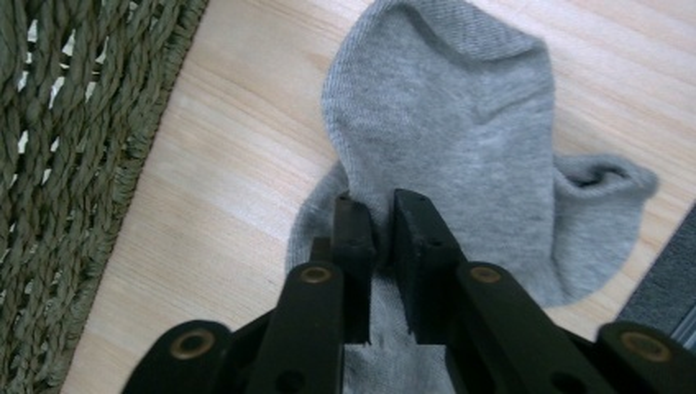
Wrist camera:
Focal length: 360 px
[request] please estimate depth for the surface at x=210, y=132
Reply in plain English.
[reply] From the viewpoint of this photo, the surface at x=210, y=132 is 14 cm away.
[request] Find the depth of the grey sock at pixel x=458, y=123. Reply in plain English.
[reply] From where the picture was taken, the grey sock at pixel x=458, y=123 is about 10 cm away.
[request] How far away from the viewer does the surface at x=407, y=224 sit? Reply in plain English.
[reply] The range from the camera to the surface at x=407, y=224 is 9 cm.
[request] Is the surface at x=120, y=183 at a shallower depth than the surface at x=140, y=353? Write 1 for yes and 0 for no.
[reply] 1
[request] Which is further off, the surface at x=682, y=173 or the surface at x=476, y=112? Reply in plain English.
[reply] Looking at the surface at x=682, y=173 and the surface at x=476, y=112, the one further back is the surface at x=682, y=173.
[request] distance from camera to the surface at x=110, y=196? Reply in plain English.
[reply] The surface at x=110, y=196 sits 14 cm from the camera.
